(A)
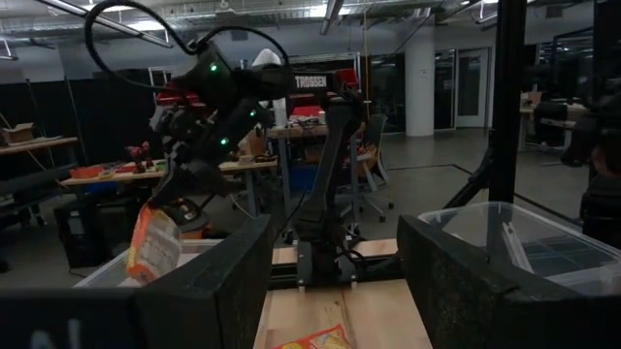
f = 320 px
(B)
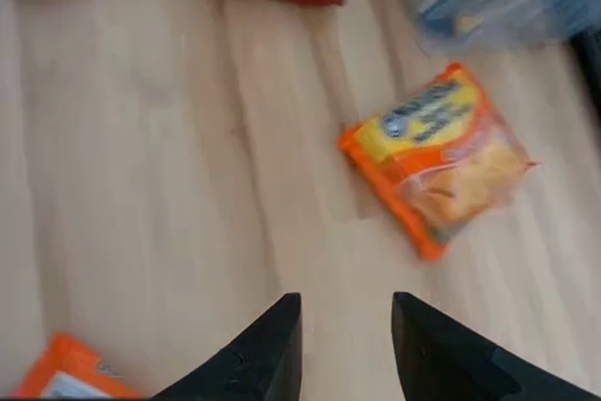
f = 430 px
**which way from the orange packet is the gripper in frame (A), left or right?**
Right.

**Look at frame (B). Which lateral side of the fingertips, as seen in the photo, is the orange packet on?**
Right.

